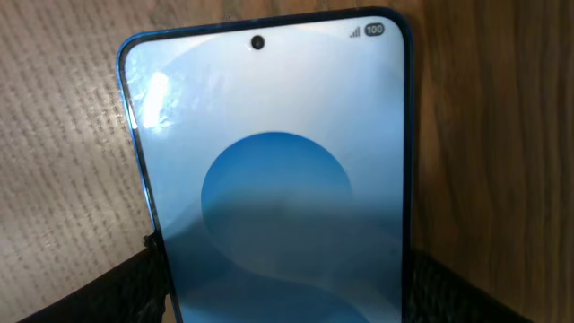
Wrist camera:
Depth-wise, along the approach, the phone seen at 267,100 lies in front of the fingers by 0.7 centimeters.
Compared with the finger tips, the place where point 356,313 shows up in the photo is lower.
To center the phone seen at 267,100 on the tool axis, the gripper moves 0.5 centimeters to the left and 5.3 centimeters up.
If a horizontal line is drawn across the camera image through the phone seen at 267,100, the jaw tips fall below it.
